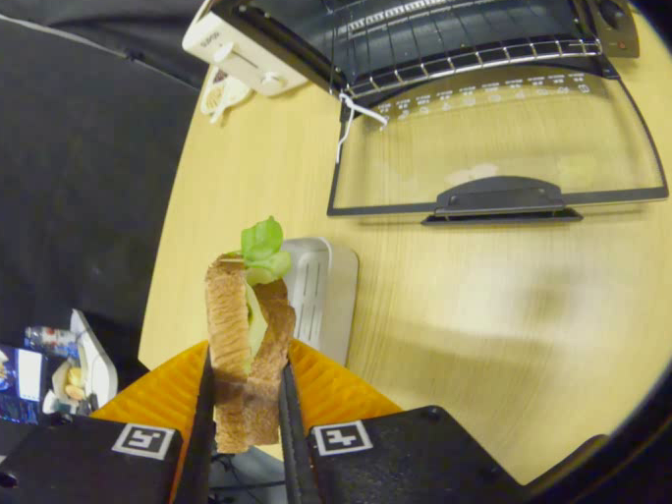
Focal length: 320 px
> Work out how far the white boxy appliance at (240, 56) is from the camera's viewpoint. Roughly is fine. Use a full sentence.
Along the camera's viewing axis, the white boxy appliance at (240, 56) is 306 mm out.
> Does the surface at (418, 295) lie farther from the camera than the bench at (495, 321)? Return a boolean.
True
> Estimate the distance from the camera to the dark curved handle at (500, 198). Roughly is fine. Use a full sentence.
The depth of the dark curved handle at (500, 198) is 199 mm.
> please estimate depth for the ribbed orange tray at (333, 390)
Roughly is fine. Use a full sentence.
The range from the camera to the ribbed orange tray at (333, 390) is 103 mm.
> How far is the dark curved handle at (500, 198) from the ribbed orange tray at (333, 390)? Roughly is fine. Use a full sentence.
The 3D distance between the dark curved handle at (500, 198) and the ribbed orange tray at (333, 390) comes to 175 mm.
